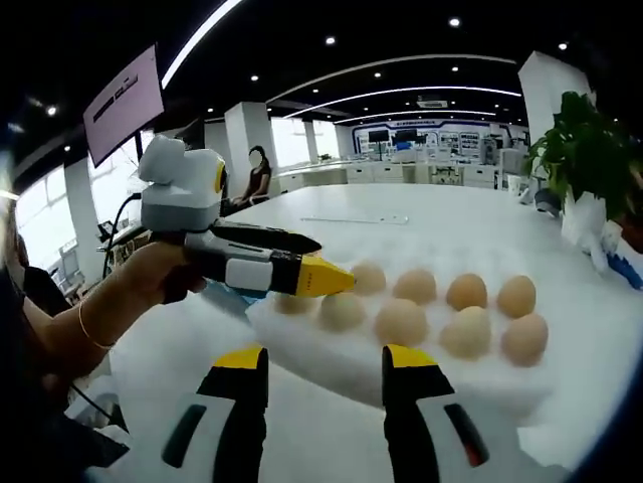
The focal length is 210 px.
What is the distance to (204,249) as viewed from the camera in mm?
131

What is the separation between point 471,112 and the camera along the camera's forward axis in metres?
4.233

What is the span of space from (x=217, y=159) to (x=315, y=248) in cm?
14.1

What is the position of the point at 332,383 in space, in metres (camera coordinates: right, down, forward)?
(0.006, 0.110, 0.149)

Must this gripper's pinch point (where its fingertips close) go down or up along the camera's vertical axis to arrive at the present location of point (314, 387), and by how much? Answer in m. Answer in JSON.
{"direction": "down", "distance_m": 0.058}

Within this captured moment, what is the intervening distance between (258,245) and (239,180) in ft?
15.556

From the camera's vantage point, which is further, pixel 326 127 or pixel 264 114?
pixel 326 127

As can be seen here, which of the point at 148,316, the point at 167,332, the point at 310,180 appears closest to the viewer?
the point at 167,332

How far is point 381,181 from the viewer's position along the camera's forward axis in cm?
261.1

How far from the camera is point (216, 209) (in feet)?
0.539

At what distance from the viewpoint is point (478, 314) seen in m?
0.118

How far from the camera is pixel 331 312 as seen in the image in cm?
17.1

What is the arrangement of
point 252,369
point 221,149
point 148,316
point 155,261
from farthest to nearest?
point 221,149 > point 148,316 > point 155,261 > point 252,369

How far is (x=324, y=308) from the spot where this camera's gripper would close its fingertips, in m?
0.052

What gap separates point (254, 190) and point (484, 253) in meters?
2.561

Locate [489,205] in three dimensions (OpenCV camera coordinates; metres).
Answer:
(0.524, -0.140, 0.515)

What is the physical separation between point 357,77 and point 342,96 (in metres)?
1.058

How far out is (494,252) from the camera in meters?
0.223

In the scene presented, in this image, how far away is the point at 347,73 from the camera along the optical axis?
328.7cm

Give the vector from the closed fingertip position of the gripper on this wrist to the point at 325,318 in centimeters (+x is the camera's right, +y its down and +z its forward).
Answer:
(-1.1, 0.2, 4.4)

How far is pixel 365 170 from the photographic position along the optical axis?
8.788 feet

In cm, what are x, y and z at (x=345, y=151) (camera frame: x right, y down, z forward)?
(61.2, -299.4, 595.6)

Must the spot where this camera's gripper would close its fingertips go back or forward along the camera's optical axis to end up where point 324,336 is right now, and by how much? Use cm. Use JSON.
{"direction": "forward", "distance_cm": 3.3}

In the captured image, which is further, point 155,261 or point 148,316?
point 148,316

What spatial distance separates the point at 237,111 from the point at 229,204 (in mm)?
2731

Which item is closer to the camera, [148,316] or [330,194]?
[148,316]

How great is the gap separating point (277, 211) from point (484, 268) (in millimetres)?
699
